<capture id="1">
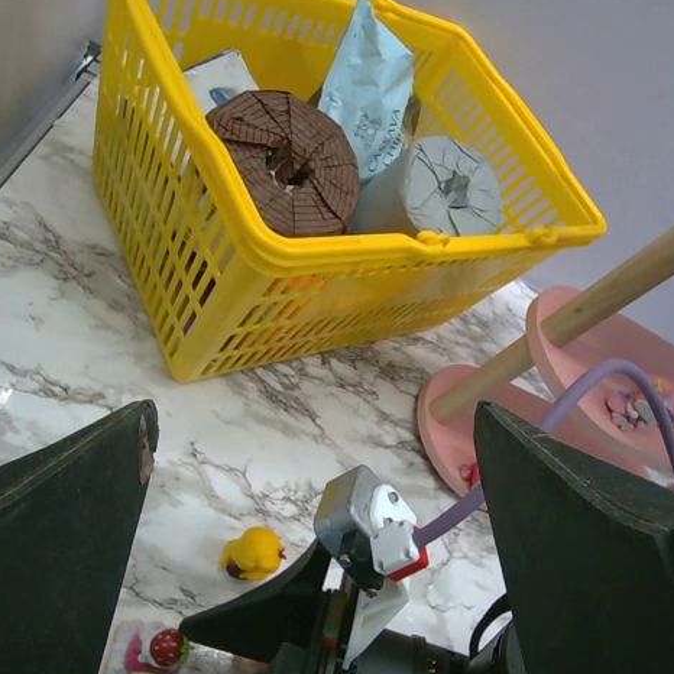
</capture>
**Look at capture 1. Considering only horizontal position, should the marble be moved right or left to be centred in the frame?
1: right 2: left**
1: right

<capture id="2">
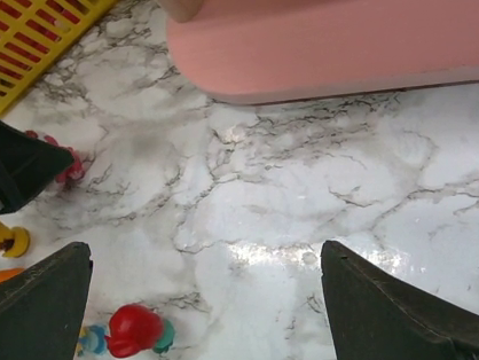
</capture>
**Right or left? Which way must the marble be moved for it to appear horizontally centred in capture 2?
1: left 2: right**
1: left

